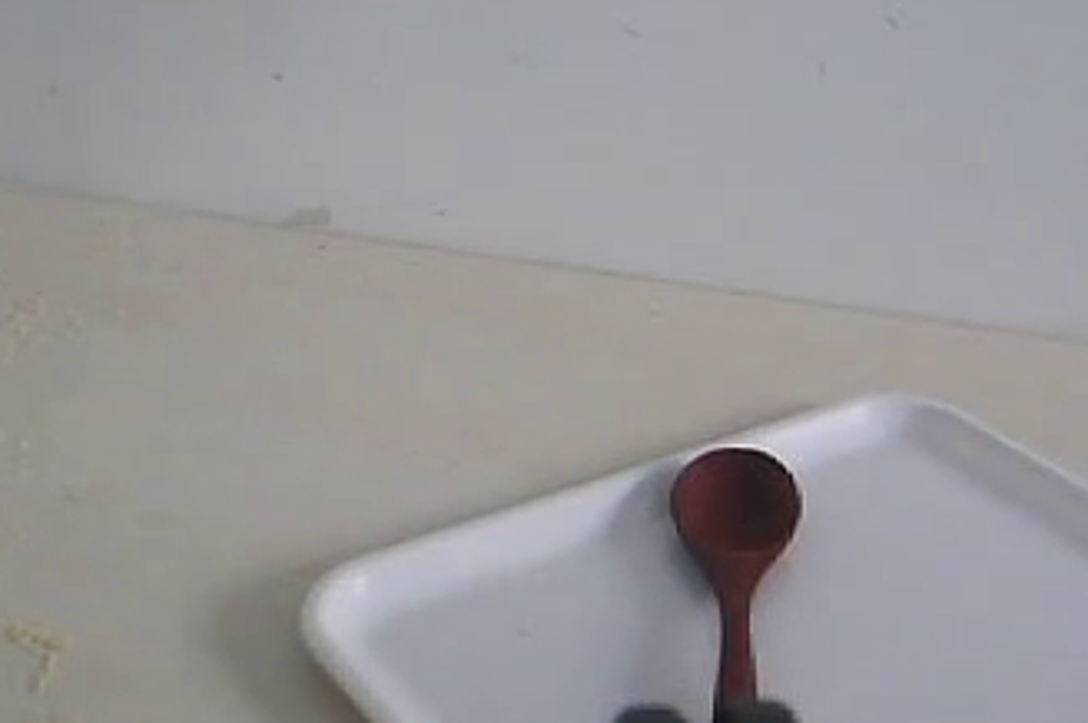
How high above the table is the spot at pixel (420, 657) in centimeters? 0.0cm.
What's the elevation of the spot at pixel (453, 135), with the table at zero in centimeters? 5.3cm.
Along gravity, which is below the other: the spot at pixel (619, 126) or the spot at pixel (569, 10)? The spot at pixel (619, 126).
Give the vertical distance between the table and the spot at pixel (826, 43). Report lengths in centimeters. 11.5cm.
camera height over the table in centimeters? 28.6cm.
